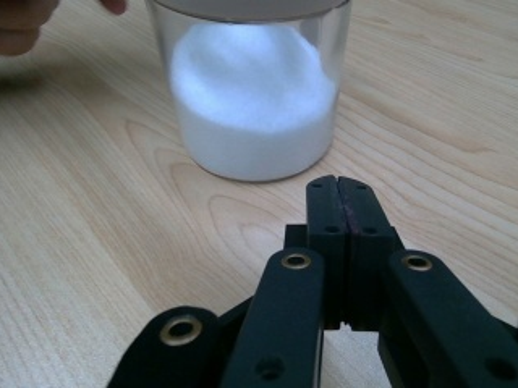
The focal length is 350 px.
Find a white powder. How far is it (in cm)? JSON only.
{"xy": [253, 89], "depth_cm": 12.9}
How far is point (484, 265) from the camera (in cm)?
14.1
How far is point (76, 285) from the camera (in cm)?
12.6
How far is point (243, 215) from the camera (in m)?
0.15
